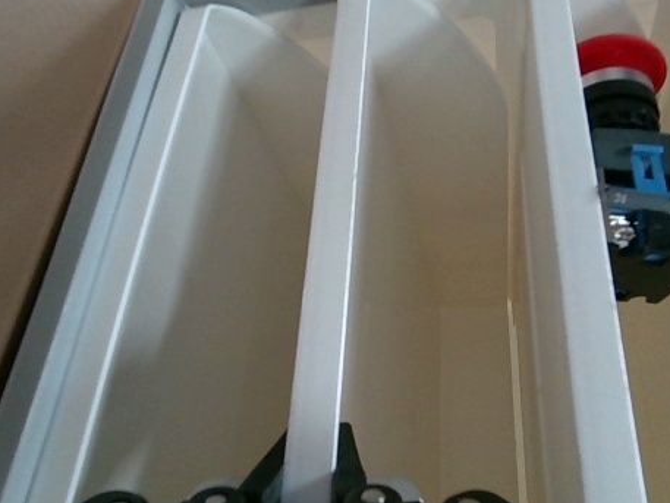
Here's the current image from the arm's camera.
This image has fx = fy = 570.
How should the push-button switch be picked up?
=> Grip it gently by the sides of its body, keeping clear of the cap so it isn't pressed.
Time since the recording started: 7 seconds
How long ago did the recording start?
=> 7 seconds
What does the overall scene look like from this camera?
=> The camera looks into deep, pale compartments separated by white dividers. A push-button switch assembly sits in the compartment on the right, and a brown surface runs along the left edge. Black gripper parts show at the bottom.
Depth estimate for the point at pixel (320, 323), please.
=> 145 mm.
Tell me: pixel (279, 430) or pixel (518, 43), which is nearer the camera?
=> Pixel (518, 43).
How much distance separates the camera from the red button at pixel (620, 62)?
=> 171 mm.
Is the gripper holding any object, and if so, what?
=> No object visible in its grasp
